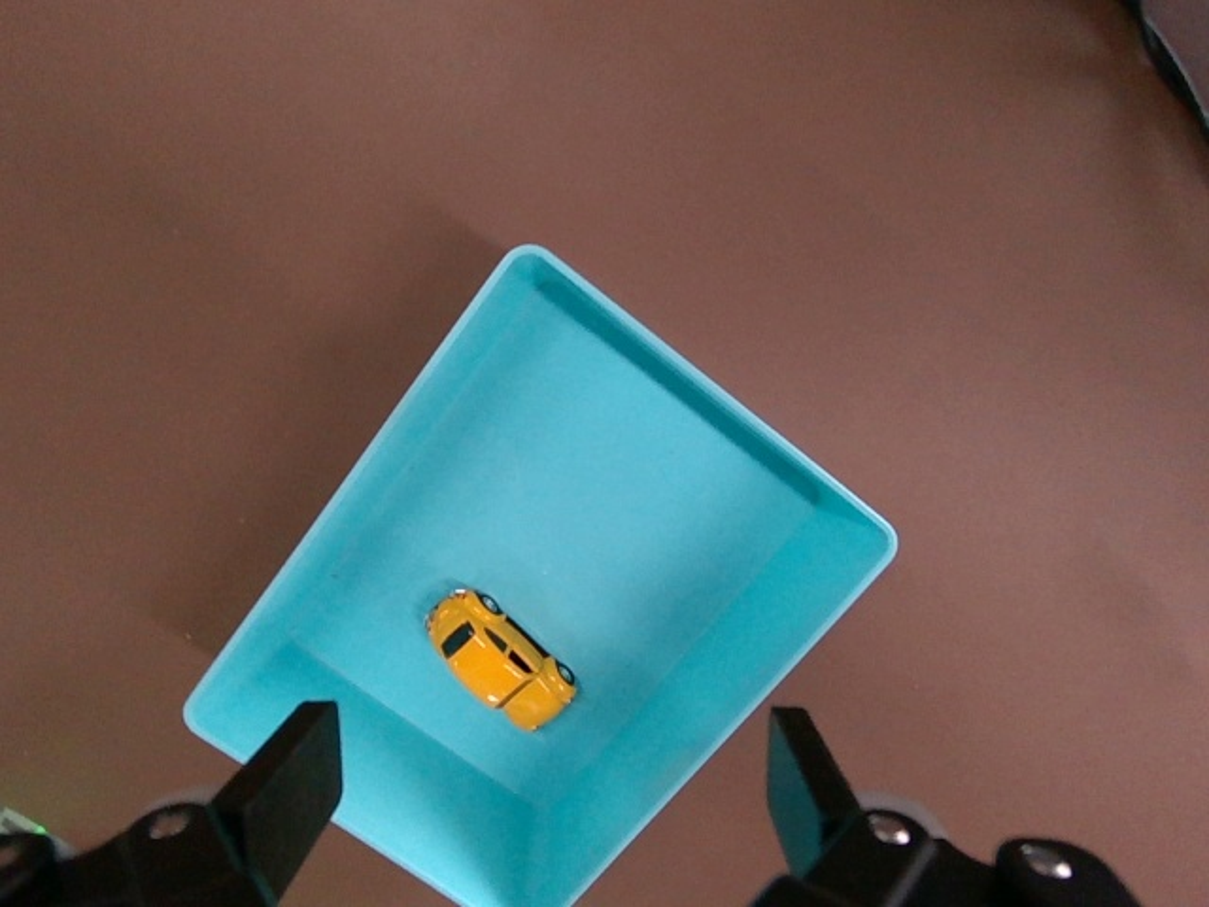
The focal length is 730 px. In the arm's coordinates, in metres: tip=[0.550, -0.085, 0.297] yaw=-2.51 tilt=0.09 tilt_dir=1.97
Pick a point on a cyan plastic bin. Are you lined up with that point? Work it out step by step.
Cyan plastic bin: at (560, 467)
Where the gripper would land: (596, 454)
Error right in the picture ≈ -0.024 m
Error up in the picture ≈ -0.009 m
Picture right, in the arm's axes = (cos(yaw), sin(yaw)) = (cos(-2.51), sin(-2.51)) = (-0.807, -0.590)
Picture up, in the arm's axes = (-sin(yaw), cos(yaw)) = (0.590, -0.807)
Move = error right * picture right + error up * picture up = -0.024 * (-0.807, -0.590) + (-0.009) * (0.590, -0.807) = (0.014, 0.021) m
Goal = tip + move = (0.550, -0.085) + (0.014, 0.021) = (0.564, -0.064) m
Distance to move = sqrt(0.014^2 + 0.021^2) = 0.025 m
Lined up (within 0.02 m)? 0.025 >= 0.02, so no
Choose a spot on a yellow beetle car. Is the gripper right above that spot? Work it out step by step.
Yellow beetle car: at (488, 652)
Where the gripper would land: (596, 454)
Error right in the picture ≈ -0.069 m
Error up in the picture ≈ -0.122 m
Picture right, in the arm's axes = (cos(yaw), sin(yaw)) = (cos(-2.51), sin(-2.51)) = (-0.807, -0.590)
Picture up, in the arm's axes = (-sin(yaw), cos(yaw)) = (0.590, -0.807)
Move = error right * picture right + error up * picture up = -0.069 * (-0.807, -0.590) + (-0.122) * (0.590, -0.807) = (-0.016, 0.139) m
Goal = tip + move = (0.550, -0.085) + (-0.016, 0.139) = (0.534, 0.054) m
Distance to move = sqrt((-0.016)^2 + 0.139^2) = 0.140 m
Lined up (within 0.02 m)? 0.140 >= 0.02, so no
